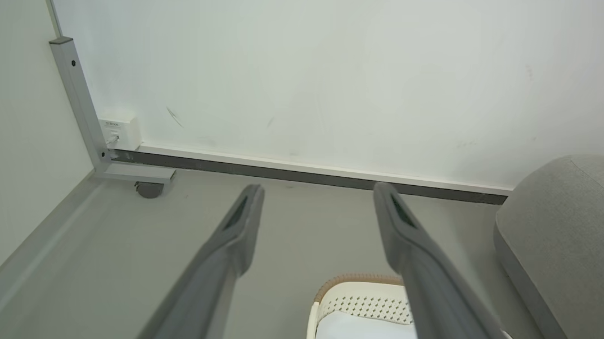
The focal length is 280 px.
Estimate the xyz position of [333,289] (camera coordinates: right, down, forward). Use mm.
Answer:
(51, 194, 439)

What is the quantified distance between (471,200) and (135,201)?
101.0 cm

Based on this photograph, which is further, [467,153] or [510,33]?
[467,153]

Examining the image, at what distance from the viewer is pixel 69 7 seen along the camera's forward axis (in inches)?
24.11

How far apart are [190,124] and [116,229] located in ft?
1.052

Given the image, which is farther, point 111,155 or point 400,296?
point 111,155

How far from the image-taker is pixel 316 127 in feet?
2.503

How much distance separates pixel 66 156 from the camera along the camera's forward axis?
589 mm

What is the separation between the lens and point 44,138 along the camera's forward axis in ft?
1.729

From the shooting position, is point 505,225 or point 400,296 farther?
point 505,225

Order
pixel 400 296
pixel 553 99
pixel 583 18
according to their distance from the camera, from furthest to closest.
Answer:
pixel 553 99 → pixel 583 18 → pixel 400 296

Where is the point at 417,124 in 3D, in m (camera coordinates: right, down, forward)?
(0.319, -0.123, 0.742)

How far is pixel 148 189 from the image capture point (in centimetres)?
72.8

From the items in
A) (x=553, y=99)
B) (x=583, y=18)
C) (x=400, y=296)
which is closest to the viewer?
(x=400, y=296)

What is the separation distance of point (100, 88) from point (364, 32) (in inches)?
27.09

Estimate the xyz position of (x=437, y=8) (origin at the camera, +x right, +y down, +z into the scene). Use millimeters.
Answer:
(298, -354, 580)

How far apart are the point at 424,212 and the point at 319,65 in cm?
53.3

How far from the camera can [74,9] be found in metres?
0.616

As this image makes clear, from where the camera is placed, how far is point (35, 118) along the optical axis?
500 millimetres

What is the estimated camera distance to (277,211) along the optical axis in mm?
760

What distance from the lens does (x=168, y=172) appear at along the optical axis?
717mm

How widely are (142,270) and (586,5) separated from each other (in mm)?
1134

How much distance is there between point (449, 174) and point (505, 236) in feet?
0.861
